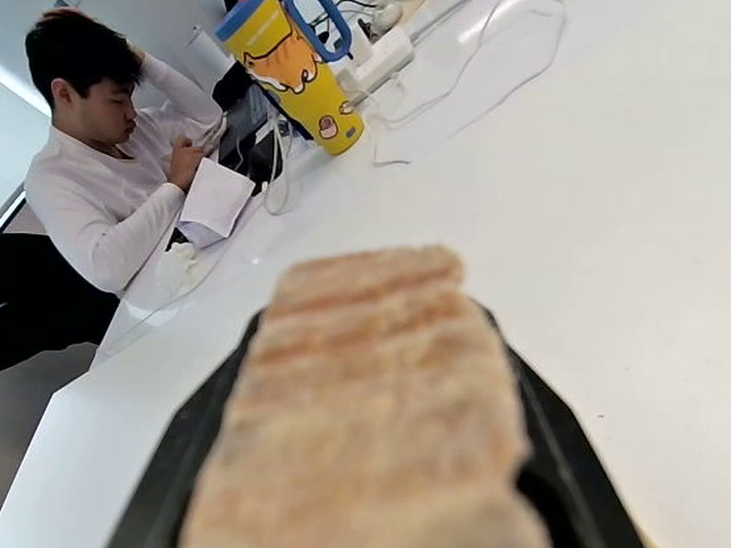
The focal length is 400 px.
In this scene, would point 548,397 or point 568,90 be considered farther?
point 568,90

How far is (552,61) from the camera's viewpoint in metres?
0.40

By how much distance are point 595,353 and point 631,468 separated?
0.06m

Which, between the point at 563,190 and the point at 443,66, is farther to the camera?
the point at 443,66

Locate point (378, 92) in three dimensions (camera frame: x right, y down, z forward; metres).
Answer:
(0.019, -0.271, 0.607)

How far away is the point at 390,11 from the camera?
716 mm

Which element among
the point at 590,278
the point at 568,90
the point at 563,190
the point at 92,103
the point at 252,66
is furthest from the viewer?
the point at 92,103

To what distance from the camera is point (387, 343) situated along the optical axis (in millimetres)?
68

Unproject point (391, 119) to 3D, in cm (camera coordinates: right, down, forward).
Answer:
(3.5, -20.6, 53.7)

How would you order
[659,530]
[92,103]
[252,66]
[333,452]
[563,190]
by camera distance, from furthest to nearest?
[92,103], [252,66], [563,190], [659,530], [333,452]

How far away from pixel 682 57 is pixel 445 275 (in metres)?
0.35

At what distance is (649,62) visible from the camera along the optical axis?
1.050 feet

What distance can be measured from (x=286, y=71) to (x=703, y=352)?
48.5 cm

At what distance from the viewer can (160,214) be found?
35.45 inches

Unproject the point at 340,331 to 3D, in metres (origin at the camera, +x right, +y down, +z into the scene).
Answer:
(-0.004, 0.010, 0.071)

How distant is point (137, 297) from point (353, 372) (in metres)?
0.86

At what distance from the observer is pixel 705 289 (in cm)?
21.4

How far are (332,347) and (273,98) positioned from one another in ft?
1.79

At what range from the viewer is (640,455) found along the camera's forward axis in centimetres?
19.2

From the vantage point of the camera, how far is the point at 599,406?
0.21 meters

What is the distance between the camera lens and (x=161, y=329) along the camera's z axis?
63.2cm

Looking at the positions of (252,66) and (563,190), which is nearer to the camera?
(563,190)

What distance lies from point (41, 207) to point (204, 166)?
0.49 metres
